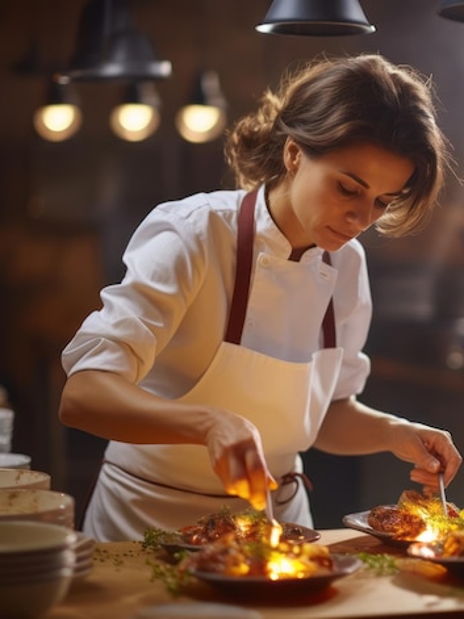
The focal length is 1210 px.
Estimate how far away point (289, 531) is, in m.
2.398
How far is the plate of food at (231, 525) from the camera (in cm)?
231.6
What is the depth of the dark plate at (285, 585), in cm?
201.4
